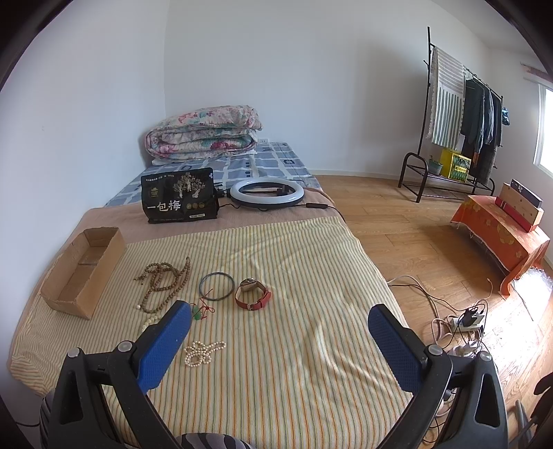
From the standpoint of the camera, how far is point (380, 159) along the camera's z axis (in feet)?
6.00

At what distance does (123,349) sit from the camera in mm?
60

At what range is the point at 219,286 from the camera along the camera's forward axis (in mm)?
395

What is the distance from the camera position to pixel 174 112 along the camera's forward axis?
136.4cm

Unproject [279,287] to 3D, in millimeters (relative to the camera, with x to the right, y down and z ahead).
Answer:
(3, 90, 400)

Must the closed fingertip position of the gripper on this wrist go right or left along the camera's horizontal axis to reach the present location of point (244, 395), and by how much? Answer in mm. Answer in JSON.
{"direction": "left", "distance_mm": 47}

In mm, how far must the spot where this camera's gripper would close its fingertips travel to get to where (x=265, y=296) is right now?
244

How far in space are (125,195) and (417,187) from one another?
236.6 centimetres

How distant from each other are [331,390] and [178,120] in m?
1.41

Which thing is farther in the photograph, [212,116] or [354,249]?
[212,116]

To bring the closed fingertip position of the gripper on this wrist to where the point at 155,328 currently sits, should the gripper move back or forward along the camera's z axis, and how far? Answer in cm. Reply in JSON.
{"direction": "back", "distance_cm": 5.2}

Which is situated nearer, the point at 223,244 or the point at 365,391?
the point at 365,391

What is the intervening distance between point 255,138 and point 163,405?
132.1 centimetres

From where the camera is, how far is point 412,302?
733 millimetres

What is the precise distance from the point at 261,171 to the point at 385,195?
1178mm

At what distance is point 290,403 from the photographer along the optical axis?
22.5cm

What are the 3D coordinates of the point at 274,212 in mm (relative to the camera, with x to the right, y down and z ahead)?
(-10, -82, 630)

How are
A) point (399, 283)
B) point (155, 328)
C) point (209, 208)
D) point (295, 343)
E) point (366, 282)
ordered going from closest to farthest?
point (155, 328) → point (295, 343) → point (366, 282) → point (209, 208) → point (399, 283)

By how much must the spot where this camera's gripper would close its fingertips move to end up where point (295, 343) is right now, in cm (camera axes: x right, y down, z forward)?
(2.7, 12.4, 17.4)

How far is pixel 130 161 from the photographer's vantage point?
959mm

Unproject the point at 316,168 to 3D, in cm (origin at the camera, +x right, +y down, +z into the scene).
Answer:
(35.4, -66.1, 185.5)

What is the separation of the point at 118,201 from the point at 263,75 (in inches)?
55.15

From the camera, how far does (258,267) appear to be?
43.8cm

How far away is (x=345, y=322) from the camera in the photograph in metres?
0.33

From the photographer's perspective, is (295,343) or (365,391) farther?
(295,343)

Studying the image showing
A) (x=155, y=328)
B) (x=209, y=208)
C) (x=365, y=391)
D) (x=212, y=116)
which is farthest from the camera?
(x=212, y=116)

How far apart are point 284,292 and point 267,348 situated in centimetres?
11.9
